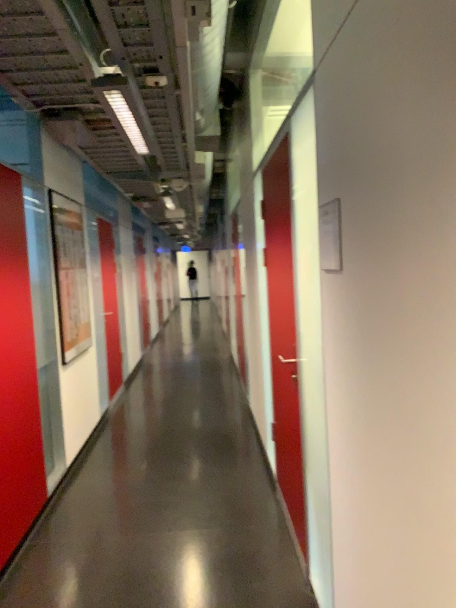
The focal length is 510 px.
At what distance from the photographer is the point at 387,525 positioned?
122 centimetres

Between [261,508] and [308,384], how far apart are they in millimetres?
1516

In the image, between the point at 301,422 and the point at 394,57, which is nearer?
the point at 394,57

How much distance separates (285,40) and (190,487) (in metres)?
3.26

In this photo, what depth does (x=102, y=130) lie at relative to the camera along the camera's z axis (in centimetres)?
281

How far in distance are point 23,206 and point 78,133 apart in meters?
0.56

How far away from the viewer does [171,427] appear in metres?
4.82

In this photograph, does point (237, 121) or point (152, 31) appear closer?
point (152, 31)

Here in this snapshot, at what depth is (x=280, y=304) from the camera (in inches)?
118

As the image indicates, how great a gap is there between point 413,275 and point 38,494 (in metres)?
2.58

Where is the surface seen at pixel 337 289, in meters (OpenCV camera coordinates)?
(0.34, -0.02, 1.59)

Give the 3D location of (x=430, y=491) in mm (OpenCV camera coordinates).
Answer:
(380, 364, 958)

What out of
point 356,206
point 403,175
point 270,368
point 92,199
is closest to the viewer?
point 403,175

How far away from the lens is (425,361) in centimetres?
96

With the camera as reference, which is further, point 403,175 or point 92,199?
point 92,199

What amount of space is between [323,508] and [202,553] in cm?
105

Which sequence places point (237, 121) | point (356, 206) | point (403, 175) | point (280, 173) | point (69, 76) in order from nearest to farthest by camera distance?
point (403, 175) < point (356, 206) < point (69, 76) < point (280, 173) < point (237, 121)

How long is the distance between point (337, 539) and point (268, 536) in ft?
4.57

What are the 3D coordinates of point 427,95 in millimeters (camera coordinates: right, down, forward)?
(348, -351, 888)

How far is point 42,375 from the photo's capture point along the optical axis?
356cm

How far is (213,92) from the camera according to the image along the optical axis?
9.37 ft

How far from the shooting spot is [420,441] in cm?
100

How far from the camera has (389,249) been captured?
3.64 feet
